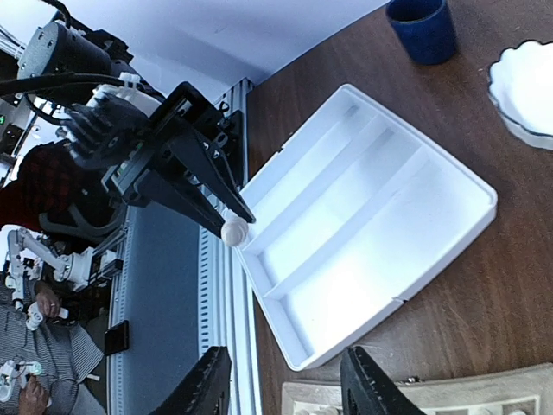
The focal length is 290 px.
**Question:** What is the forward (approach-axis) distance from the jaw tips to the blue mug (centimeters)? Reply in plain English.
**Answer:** Only counting the approach direction, the blue mug is forward of the fingertip plane by 29.1 cm.

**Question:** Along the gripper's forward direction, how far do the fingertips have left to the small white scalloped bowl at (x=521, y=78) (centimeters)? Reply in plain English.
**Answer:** Counting only the direction the gripper points, the small white scalloped bowl is ahead of the jaw tips by 22.5 cm.

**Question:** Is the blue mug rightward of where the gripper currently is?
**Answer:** Yes

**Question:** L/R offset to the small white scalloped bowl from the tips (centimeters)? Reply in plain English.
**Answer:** The side-to-side move that centers the gripper on the small white scalloped bowl is 28.7 cm right.

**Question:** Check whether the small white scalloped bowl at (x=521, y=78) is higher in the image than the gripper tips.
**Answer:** Yes.

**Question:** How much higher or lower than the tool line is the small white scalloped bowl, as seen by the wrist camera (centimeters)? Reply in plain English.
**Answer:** Aligning the fingers with the small white scalloped bowl, as seen in the wrist camera, takes a vertical move of 12.8 cm up.

